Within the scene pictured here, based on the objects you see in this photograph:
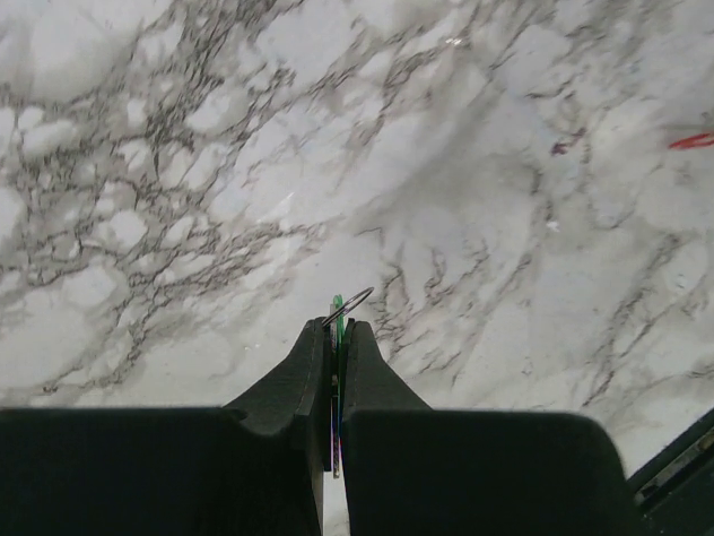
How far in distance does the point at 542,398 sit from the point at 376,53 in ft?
0.799

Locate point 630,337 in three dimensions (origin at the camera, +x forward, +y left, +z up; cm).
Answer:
(28.9, -18.2, -4.6)

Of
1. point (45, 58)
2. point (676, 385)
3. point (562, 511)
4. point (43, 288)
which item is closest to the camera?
point (562, 511)

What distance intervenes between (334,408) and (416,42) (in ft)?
0.735

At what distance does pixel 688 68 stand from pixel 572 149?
83 mm

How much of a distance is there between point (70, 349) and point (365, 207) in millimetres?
209

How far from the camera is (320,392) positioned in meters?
0.089

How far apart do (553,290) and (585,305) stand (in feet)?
0.083

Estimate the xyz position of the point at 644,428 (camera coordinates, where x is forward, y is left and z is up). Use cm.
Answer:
(30.0, -20.0, -11.1)

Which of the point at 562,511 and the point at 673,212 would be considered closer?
the point at 562,511

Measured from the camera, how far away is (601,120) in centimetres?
26.6

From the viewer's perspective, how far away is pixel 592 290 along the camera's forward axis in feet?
0.928

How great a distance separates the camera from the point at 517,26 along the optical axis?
256 mm

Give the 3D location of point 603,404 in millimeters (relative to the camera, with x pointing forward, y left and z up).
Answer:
(296, -169, -93)

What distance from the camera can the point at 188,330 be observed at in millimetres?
281

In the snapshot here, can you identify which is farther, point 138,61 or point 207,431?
point 138,61

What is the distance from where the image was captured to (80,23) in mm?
252

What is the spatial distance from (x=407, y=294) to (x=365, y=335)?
6.23 inches

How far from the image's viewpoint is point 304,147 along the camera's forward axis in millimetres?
265

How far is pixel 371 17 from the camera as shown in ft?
0.833

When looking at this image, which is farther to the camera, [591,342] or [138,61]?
[591,342]

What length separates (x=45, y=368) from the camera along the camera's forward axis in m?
0.283

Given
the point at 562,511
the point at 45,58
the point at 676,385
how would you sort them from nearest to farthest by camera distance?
1. the point at 562,511
2. the point at 45,58
3. the point at 676,385
